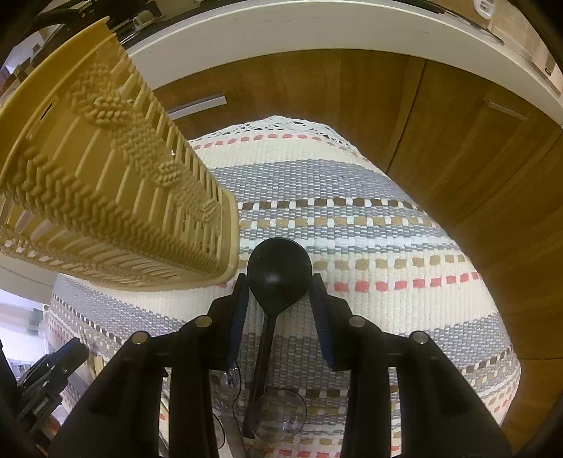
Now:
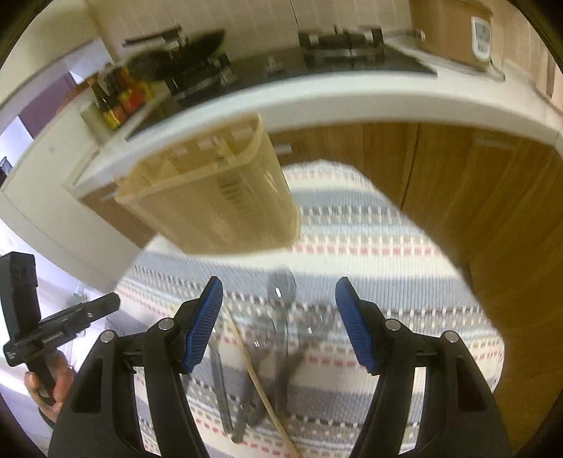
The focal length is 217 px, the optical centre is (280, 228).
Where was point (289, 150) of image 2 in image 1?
[222, 104]
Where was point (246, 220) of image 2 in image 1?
[120, 266]
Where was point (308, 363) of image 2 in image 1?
[281, 453]
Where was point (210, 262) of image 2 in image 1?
[119, 302]
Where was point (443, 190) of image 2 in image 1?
[438, 157]
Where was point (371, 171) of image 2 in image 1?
[348, 130]
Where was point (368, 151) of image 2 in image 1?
[346, 101]
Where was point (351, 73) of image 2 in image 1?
out of view
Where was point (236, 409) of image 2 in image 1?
out of view
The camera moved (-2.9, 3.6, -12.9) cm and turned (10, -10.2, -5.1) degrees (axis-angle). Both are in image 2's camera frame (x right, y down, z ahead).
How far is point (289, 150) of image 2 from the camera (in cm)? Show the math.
In image 1: (222, 104)
Lens distortion: too large to triangulate
Estimated depth ≈ 36.4 cm
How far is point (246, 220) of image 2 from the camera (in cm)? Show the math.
In image 1: (120, 266)
Lens distortion: too large to triangulate
Estimated depth ≈ 22.2 cm
